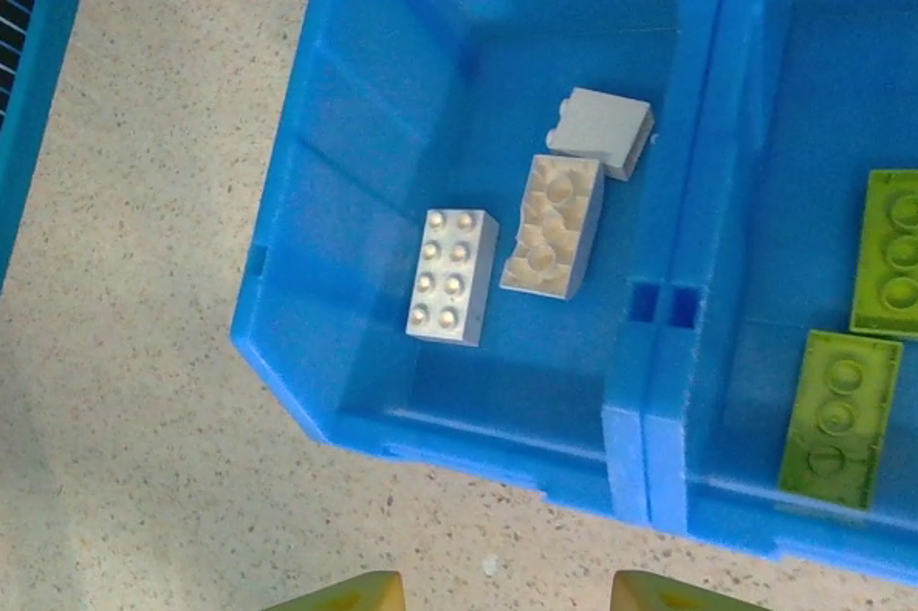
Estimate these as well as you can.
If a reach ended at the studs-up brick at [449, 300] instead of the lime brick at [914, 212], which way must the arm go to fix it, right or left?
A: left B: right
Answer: B: right
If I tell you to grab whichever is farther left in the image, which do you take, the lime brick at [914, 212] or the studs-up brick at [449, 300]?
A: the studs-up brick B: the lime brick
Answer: A: the studs-up brick
